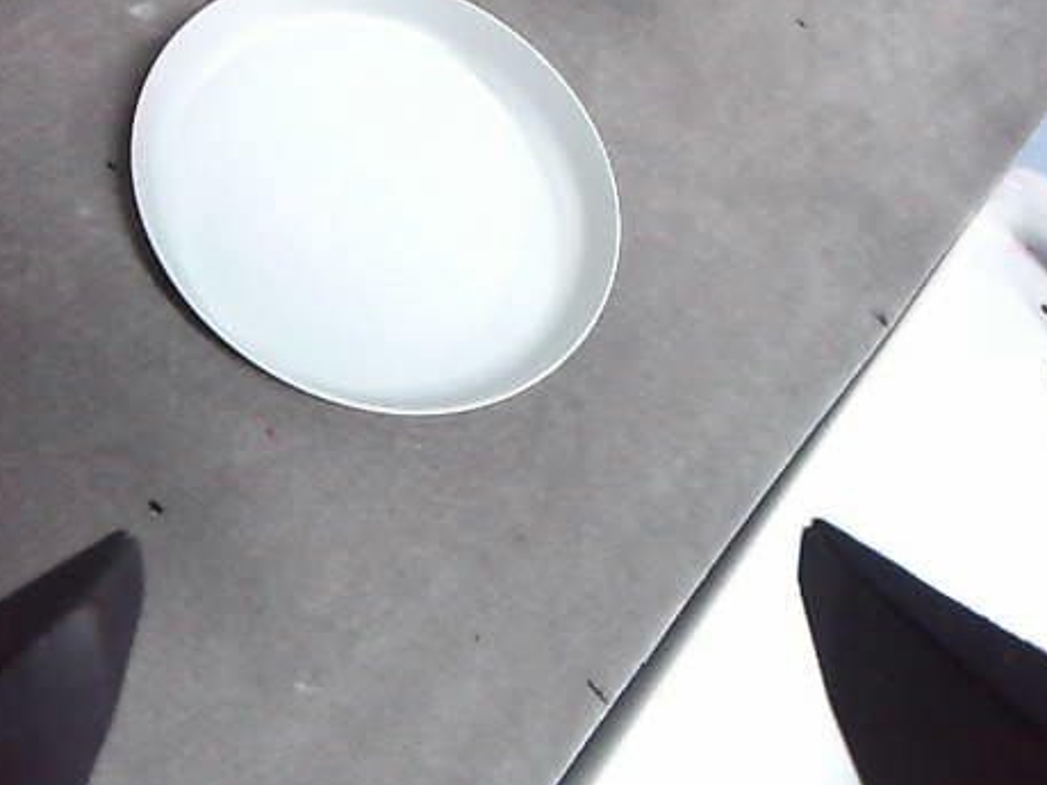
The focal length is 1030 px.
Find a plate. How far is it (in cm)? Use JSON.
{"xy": [372, 187], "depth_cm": 39.6}
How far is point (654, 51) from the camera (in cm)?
48.3
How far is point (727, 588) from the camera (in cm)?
38.6
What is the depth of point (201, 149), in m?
0.375
